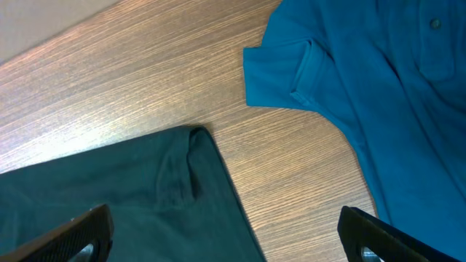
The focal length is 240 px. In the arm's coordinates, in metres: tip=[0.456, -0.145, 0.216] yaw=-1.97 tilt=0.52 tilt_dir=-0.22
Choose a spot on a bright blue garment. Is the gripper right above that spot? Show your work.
Bright blue garment: at (358, 60)
Going straight down, the gripper lands at: (248, 170)
Error right in the image ≈ 0.141 m
Error up in the image ≈ 0.143 m
Image right, in the arm's axes = (cos(yaw), sin(yaw)) = (cos(-1.97), sin(-1.97)) = (-0.389, -0.921)
Image up, in the arm's axes = (-sin(yaw), cos(yaw)) = (0.921, -0.389)
Move = error right · image right + error up · image up = 0.141 · (-0.389, -0.921) + 0.143 · (0.921, -0.389) = (0.077, -0.185) m
Goal = tip + move = (0.456, -0.145) + (0.077, -0.185) = (0.533, -0.330) m
Distance to move = √(0.077² + (-0.185)²) = 0.200 m
Lined up (within 0.02 m)? 0.200 ≥ 0.02, so no
